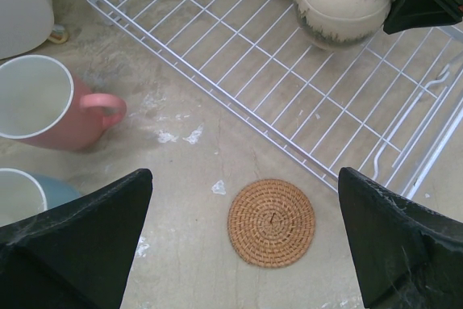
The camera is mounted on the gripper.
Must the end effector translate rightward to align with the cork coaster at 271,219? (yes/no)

yes

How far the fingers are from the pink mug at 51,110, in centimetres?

32.5 centimetres

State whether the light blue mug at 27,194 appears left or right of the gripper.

left

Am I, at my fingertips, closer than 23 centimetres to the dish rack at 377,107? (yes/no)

no

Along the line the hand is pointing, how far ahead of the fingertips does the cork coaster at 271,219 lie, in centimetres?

7.7 centimetres

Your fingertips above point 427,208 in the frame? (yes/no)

yes

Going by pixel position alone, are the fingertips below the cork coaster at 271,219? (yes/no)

no

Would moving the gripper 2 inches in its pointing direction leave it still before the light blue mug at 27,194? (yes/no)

yes

